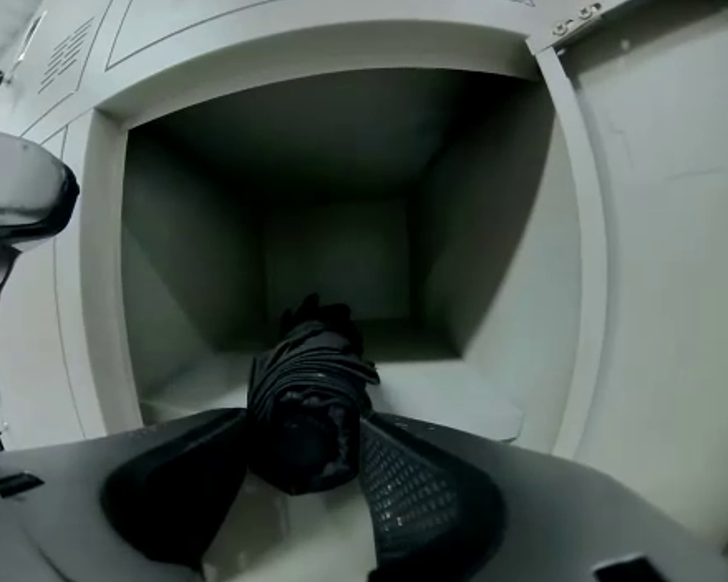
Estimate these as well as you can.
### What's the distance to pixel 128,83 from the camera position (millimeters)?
73

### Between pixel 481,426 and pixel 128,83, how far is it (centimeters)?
30.3

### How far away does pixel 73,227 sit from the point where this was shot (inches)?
3.0

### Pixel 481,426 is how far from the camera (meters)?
0.157

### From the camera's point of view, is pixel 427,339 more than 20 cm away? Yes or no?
Yes.

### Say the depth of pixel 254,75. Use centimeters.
9.4

